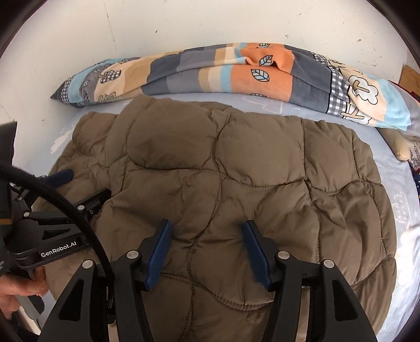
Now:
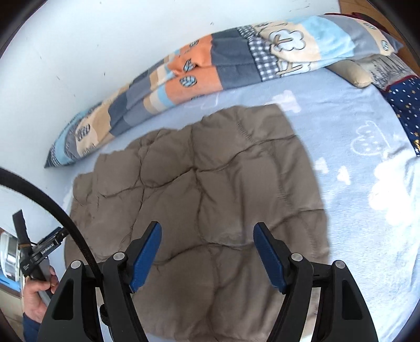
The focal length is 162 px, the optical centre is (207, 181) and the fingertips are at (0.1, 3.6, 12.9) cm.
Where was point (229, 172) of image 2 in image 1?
[344, 201]
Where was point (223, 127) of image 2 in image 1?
[344, 147]
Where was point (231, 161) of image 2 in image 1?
[342, 189]
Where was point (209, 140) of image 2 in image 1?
[328, 153]
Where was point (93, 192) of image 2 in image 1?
[107, 144]
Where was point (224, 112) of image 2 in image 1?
[343, 131]
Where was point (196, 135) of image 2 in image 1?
[316, 138]
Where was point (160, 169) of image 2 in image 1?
[260, 160]
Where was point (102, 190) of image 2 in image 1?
[135, 154]
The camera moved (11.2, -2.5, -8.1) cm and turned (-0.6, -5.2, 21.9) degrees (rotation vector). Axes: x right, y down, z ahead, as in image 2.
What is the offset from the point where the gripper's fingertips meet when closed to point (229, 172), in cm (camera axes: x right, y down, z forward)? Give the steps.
In image 1: (344, 201)
Lens distortion: too large to triangulate
Estimated depth: about 17.9 cm
Right of the camera = (x - centre x) * depth / focal length = (229 - 207) * 17.9 / 162 = 2.4 cm
Down from the camera = (y - centre y) * depth / focal length = (172 - 181) * 17.9 / 162 = -1.0 cm
From the fingertips = (right, down, depth) - fingertips = (2.4, -1.0, 17.9) - (0.1, 3.6, 12.9) = (2.3, -4.6, 5.0) cm
Would the fingertips close on that exact spot? no
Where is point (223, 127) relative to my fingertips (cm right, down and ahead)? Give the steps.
In image 1: (344, 147)
Lens distortion: too large to triangulate
Estimated depth: about 19.5 cm
Right of the camera: about 2.1 cm
Down from the camera: about -6.8 cm
From the fingertips = (right, down, depth) - fingertips = (2.1, -6.8, 19.5) - (0.1, 3.6, 12.9) = (2.0, -10.4, 6.6) cm
Would the fingertips close on that exact spot? no
